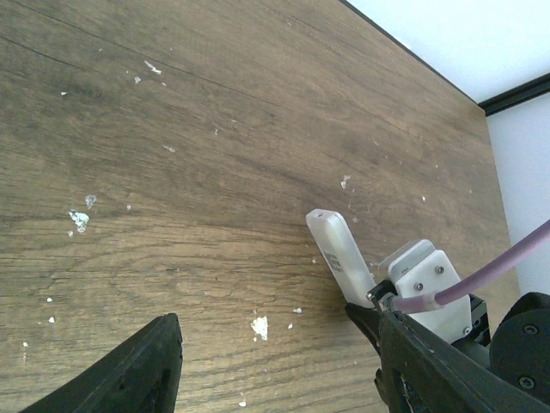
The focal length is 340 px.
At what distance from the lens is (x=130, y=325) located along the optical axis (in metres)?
0.22

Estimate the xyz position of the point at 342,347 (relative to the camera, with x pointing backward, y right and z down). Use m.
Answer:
(-0.336, 0.064, 0.138)

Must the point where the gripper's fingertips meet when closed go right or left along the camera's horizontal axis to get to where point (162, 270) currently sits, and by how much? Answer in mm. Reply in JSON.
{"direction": "left", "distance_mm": 85}

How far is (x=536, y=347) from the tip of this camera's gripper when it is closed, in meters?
0.13

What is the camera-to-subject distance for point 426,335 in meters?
0.08

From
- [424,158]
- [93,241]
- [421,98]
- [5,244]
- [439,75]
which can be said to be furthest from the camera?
[439,75]

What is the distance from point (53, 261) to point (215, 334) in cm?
12.3

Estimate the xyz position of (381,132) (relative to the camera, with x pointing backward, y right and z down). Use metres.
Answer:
(-0.474, 0.145, -0.108)

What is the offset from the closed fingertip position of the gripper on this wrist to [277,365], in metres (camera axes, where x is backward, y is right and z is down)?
(-0.191, -0.002, 0.098)

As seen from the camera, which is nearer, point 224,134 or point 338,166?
point 224,134

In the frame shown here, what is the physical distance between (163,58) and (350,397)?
0.36 meters

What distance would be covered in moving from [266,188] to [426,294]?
17.4cm

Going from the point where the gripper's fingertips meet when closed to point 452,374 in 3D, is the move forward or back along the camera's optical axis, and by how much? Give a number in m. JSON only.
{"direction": "back", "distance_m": 0.033}

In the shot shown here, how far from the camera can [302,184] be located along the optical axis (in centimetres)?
35.4

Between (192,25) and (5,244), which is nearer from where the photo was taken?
(5,244)

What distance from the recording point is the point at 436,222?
1.675 ft

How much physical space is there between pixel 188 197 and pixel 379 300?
0.16 metres

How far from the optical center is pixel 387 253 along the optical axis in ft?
1.37

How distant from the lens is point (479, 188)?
0.65 m

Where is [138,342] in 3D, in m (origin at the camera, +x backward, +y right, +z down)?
(-0.076, -0.032, 0.030)

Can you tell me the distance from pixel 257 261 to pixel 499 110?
76.8 centimetres

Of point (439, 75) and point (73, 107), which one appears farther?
point (439, 75)

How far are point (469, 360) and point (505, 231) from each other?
0.75 meters

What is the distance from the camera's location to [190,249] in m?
0.26

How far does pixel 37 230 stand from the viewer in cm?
20.5

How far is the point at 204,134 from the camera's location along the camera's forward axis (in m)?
0.29

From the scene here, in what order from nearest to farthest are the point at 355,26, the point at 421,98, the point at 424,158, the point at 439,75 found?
the point at 355,26 → the point at 424,158 → the point at 421,98 → the point at 439,75
